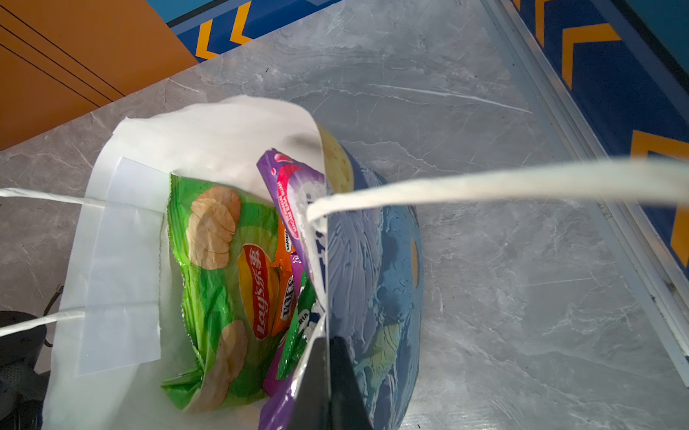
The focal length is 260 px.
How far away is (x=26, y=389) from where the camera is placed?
20.5 centimetres

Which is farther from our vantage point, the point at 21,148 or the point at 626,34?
the point at 21,148

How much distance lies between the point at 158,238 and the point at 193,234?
0.027 m

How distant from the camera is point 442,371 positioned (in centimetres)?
31.7

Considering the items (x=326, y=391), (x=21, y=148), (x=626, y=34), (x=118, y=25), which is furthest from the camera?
(x=21, y=148)

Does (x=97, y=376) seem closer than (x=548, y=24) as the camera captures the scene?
Yes

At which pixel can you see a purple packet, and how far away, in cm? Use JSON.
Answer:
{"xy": [290, 188], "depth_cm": 11.6}

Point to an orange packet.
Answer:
(284, 253)

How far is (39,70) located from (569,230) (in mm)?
926

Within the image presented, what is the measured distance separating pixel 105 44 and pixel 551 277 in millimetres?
800

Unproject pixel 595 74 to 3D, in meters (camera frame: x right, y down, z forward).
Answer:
(0.332, -0.175, 0.363)

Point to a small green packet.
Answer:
[299,330]

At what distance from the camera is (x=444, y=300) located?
0.332 meters

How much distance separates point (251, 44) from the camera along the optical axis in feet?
1.661

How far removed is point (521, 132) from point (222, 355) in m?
0.417

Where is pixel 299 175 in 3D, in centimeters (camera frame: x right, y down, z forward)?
(-2.1, -1.7, 11.9)

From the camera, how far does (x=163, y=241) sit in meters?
0.204

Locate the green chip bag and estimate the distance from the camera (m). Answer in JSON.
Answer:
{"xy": [222, 282], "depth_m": 0.209}

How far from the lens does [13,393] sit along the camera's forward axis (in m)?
0.198

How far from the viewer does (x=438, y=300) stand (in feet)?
1.096

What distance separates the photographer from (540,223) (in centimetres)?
33.2
